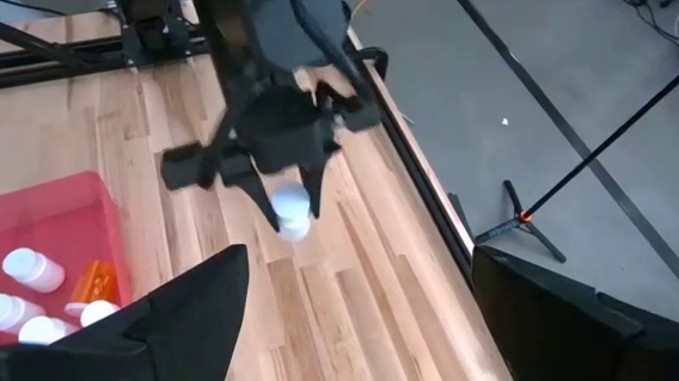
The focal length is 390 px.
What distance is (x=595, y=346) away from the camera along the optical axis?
66 millimetres

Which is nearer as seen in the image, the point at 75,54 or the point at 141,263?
the point at 141,263

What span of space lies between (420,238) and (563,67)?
2.103 meters

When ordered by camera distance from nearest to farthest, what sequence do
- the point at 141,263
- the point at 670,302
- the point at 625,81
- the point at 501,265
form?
the point at 501,265 → the point at 141,263 → the point at 670,302 → the point at 625,81

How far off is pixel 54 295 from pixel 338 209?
16.63 inches

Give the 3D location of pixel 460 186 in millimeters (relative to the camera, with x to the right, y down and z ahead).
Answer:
(530, -16, 1715)

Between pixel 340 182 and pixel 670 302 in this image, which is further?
pixel 670 302

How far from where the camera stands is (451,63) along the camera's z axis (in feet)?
6.982

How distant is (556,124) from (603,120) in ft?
0.905

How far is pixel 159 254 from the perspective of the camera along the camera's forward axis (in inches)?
22.19

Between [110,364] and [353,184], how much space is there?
61.3 cm

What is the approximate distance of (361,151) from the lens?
0.695 m

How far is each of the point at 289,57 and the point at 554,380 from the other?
0.198 m

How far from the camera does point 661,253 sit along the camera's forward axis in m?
1.640

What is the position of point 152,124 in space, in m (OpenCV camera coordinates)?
(-0.333, -0.117, 0.681)

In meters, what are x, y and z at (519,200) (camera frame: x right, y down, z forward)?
(0.784, 0.042, 1.708)

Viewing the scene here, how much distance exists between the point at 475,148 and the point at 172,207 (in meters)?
1.541

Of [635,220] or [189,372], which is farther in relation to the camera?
[635,220]

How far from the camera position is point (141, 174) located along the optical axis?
62.8cm

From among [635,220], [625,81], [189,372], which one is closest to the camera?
[189,372]

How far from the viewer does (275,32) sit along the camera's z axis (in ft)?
0.703

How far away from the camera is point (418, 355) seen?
1.733 ft

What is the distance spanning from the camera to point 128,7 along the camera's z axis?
651mm
